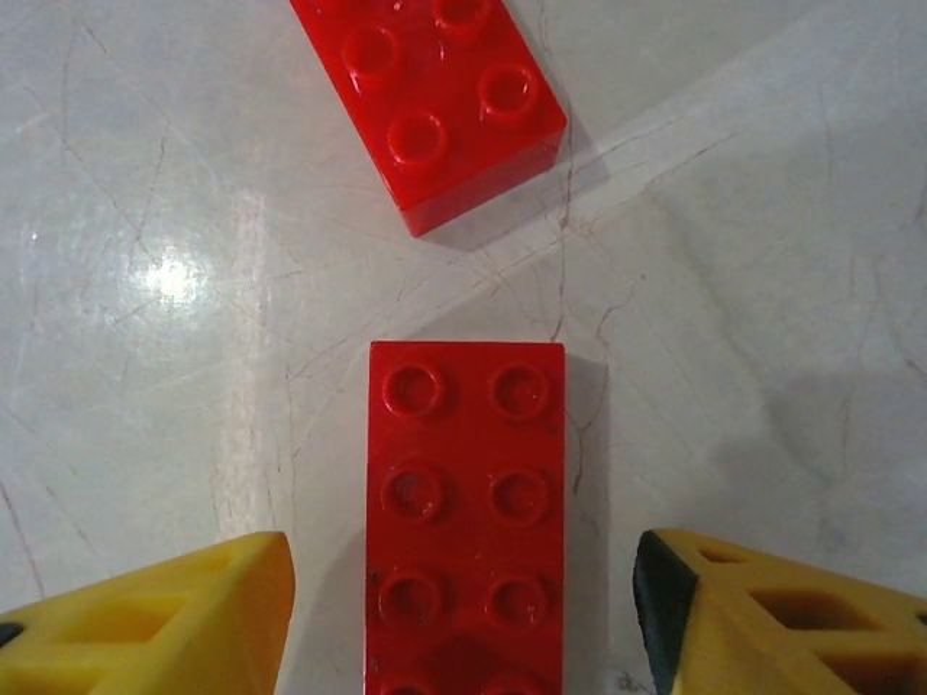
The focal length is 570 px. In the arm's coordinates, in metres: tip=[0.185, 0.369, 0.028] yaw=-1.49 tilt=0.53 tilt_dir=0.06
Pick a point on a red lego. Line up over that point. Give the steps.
Red lego: at (467, 507)
Where the gripper would land: (465, 563)
Offset right in the picture ≈ 0.001 m
Offset up in the picture ≈ 0.010 m
Picture right, in the arm's axes = (cos(yaw), sin(yaw)) = (cos(-1.49), sin(-1.49)) = (0.081, -0.997)
Picture up, in the arm's axes = (-sin(yaw), cos(yaw)) = (0.997, 0.081)
Move = offset right × picture right + offset up × picture up = 0.001 × (0.081, -0.997) + 0.010 × (0.997, 0.081) = (0.010, 0.000) m
Target = tip + move = (0.185, 0.369) + (0.010, 0.000) = (0.195, 0.369) m
Length of the move = √(0.010² + 0.000²) = 0.010 m
Lined up already (within 0.02 m)? 0.010 < 0.02, so yes
